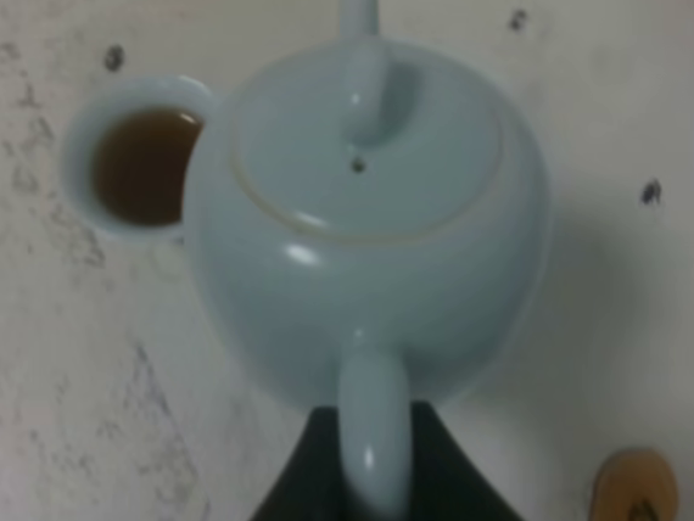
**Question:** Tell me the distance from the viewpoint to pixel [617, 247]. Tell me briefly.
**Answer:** Roughly 0.263m from the viewpoint.

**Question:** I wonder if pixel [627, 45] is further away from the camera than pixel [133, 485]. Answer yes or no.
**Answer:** Yes.

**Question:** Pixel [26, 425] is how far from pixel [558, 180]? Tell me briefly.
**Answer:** Approximately 0.201m.

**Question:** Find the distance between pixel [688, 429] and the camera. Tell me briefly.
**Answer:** It's about 0.244m away.

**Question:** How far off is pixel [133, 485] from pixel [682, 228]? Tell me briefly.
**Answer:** That's roughly 0.207m.

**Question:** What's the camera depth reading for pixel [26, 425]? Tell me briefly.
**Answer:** Close to 0.241m.

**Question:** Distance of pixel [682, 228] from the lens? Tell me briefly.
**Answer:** Depth: 0.266m.

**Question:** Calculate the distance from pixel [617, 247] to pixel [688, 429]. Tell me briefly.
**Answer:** Just about 0.064m.

